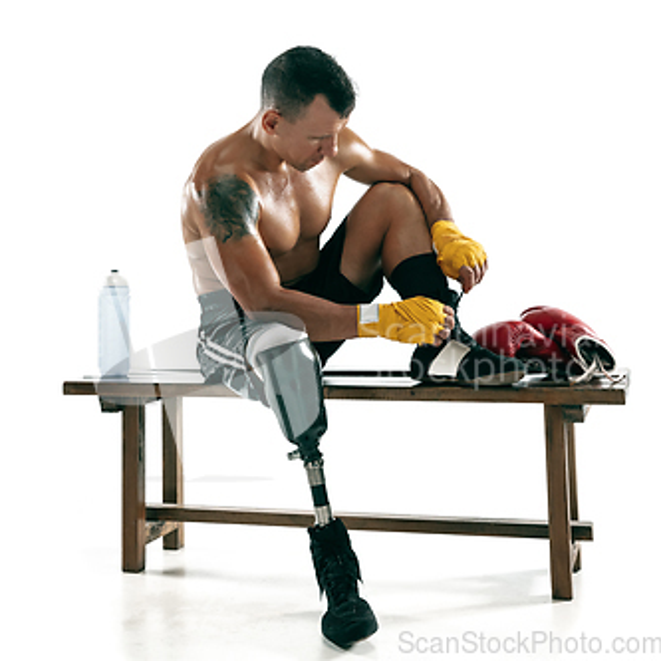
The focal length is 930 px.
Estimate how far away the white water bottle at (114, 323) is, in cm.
247.1
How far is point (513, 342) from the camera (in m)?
2.176
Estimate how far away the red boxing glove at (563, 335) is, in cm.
215.1
